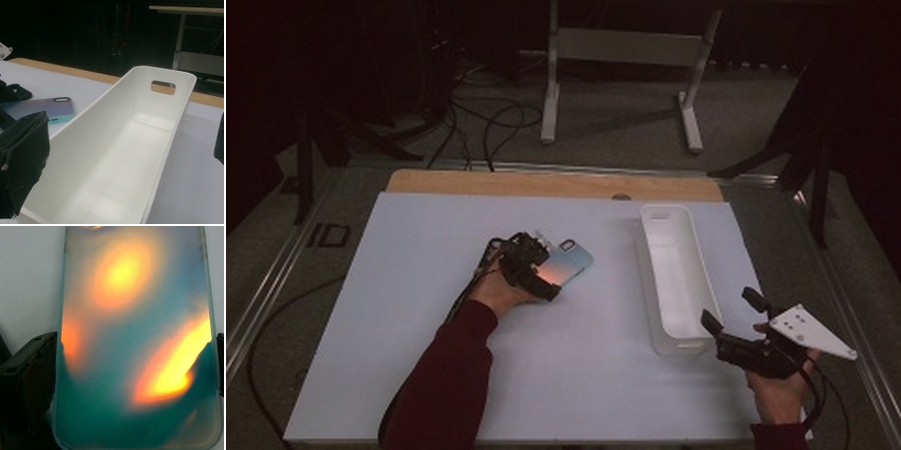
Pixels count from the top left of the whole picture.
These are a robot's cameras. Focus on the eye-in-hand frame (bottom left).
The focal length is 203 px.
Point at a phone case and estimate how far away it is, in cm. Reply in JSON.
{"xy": [134, 342], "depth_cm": 9.1}
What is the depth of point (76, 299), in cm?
9.6
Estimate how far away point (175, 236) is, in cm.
10.1
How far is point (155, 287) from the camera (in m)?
0.096
